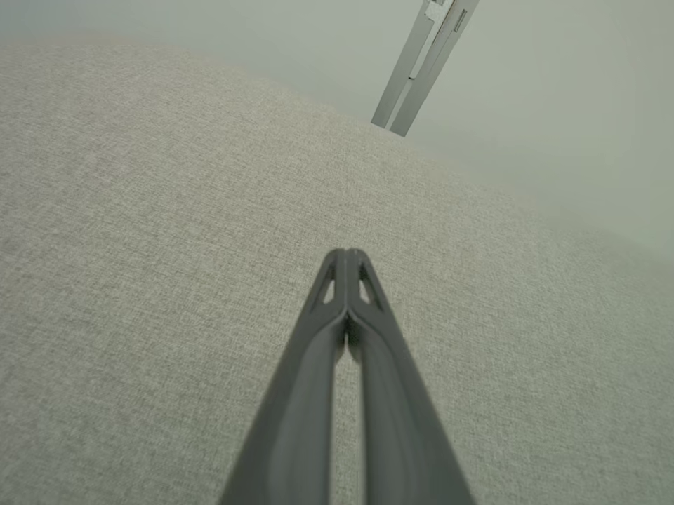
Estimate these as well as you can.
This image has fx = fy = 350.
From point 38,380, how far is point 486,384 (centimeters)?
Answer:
Approximately 21.1 centimeters.
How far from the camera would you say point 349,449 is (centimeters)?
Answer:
Close to 15.1 centimeters.
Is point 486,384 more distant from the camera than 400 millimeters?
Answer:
Nope
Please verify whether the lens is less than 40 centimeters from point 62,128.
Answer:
Yep
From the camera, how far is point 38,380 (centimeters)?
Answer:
12.7 centimeters, roughly.
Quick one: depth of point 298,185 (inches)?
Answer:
9.9 inches or so.
